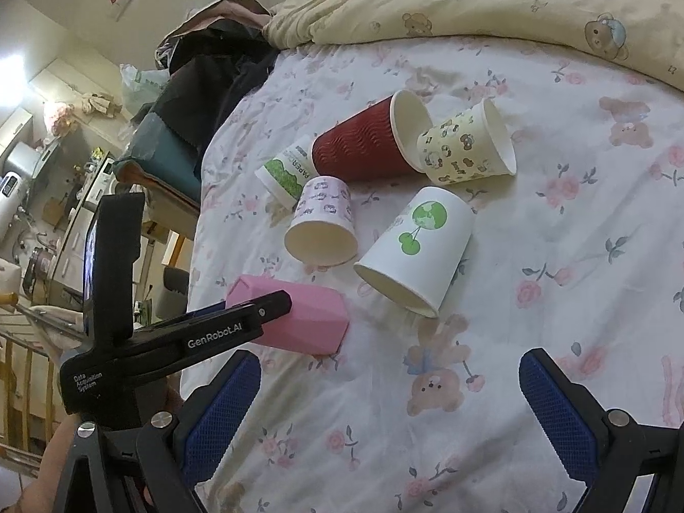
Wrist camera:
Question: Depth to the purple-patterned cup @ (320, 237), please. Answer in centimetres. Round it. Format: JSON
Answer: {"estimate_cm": 29}

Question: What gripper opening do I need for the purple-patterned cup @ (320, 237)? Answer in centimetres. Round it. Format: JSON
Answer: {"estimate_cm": 6}

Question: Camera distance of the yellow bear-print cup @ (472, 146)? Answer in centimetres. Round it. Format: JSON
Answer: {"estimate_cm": 23}

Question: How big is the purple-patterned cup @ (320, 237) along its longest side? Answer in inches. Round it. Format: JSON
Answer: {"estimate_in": 4}

